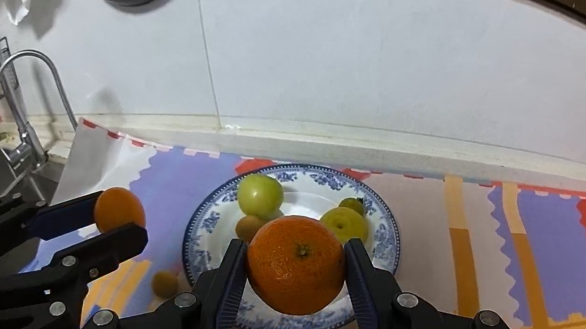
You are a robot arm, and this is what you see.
Moving straight at a fixed speed, which of the green fruit at pixel (259,192) or the orange at pixel (295,256) would take the camera more seconds to touch?

the green fruit

If a ripple spread out evenly in all directions from the camera, which object would it pass second, the orange at pixel (295,256) or the green fruit at pixel (259,192)?

the green fruit

